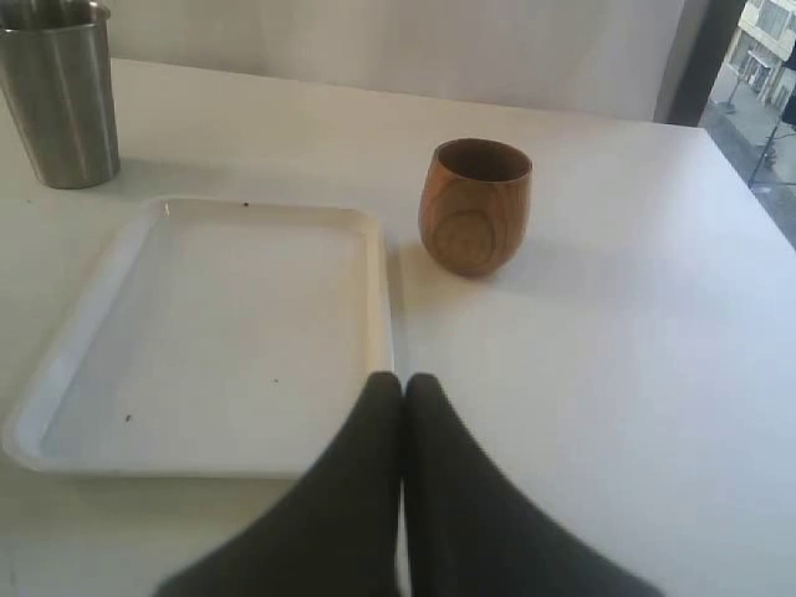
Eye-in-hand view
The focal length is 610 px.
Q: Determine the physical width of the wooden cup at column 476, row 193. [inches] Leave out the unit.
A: 2.9
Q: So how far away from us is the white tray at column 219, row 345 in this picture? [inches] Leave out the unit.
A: 14.0
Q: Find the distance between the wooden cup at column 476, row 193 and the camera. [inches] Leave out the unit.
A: 15.4
